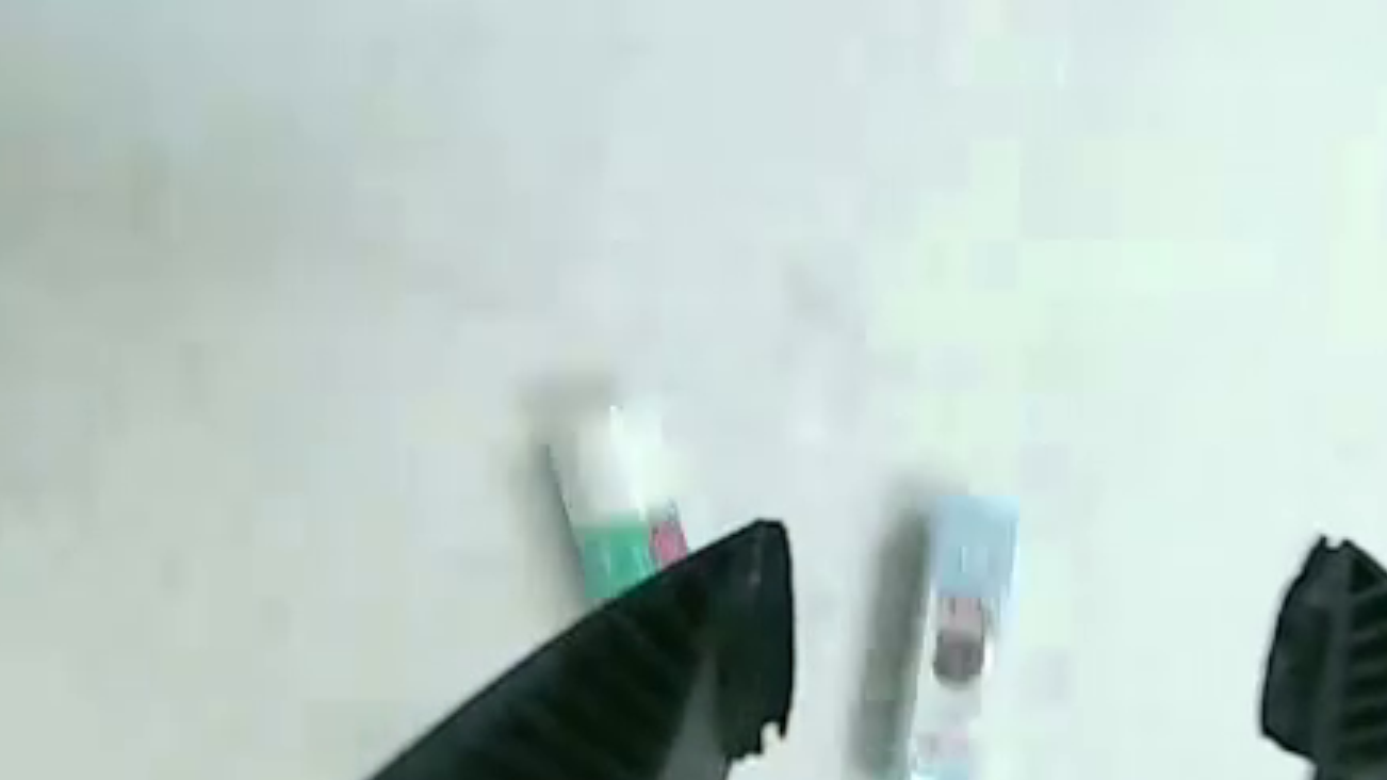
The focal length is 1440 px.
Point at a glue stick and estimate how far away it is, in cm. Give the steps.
Position in the image: (612, 500)
Edge pixels: (566, 510), (669, 485)
Span in the image = √((669 − 566)² + (510 − 485)²) = 106 px
Real span ≈ 2.4 cm
Depth = focal length × real span / span in the image = 1440 × 2.4 / 106 = 32.6 cm
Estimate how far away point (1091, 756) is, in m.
0.35
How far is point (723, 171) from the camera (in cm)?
36.7
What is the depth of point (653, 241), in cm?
35.7
